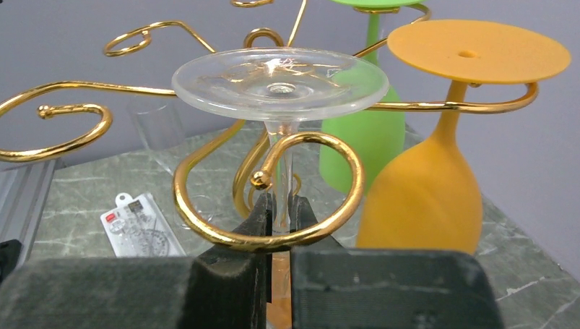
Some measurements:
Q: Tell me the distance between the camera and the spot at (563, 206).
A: 39.9 centimeters
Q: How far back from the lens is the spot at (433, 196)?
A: 17.8 centimeters
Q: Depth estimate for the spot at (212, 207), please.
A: 52.4 centimeters
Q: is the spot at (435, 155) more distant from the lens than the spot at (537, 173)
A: no
